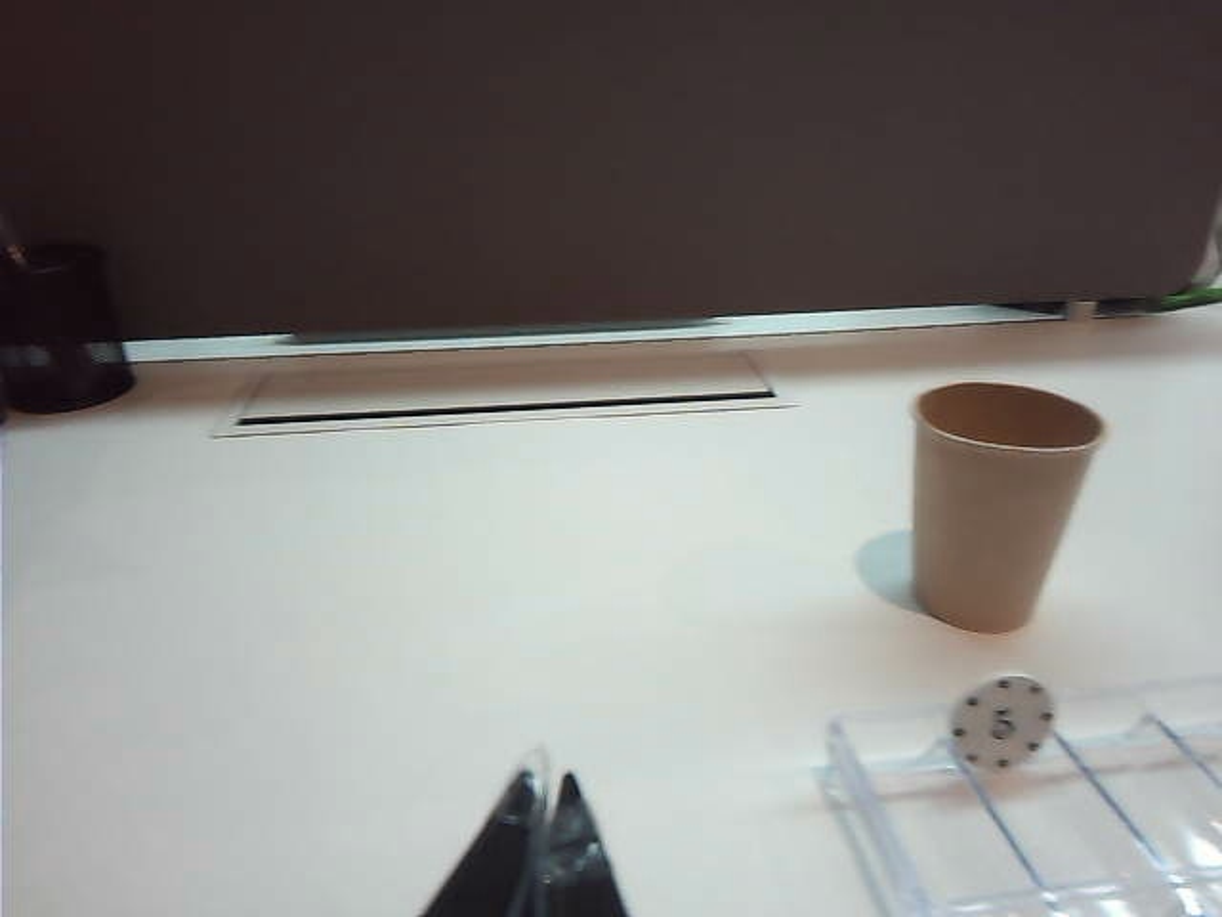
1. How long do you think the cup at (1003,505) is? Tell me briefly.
Based on the photo, the length of the cup at (1003,505) is estimated at 108 mm.
